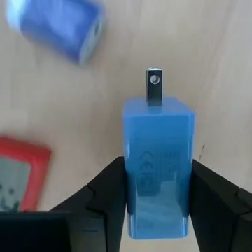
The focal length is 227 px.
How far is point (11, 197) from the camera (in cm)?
13.1
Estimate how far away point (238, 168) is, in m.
0.15
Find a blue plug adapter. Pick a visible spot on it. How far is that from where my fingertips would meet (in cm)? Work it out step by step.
Where the fingertips would meet: at (154, 168), depth ~ 11.0 cm
Blue plug adapter: at (157, 171), depth ~ 8.8 cm
Ahead = object depth - fingertip depth = 8.8 - 11.0 = -2.2 cm
Right of the fingertips ~ -0.1 cm
Down from the fingertips ~ -0.2 cm
Straight-line distance = sqrt(ahead**2 + right**2 + down**2) = sqrt((-2.2)**2 + (-0.1)**2 + (-0.2)**2) = 2.2 cm
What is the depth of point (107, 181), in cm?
7.8
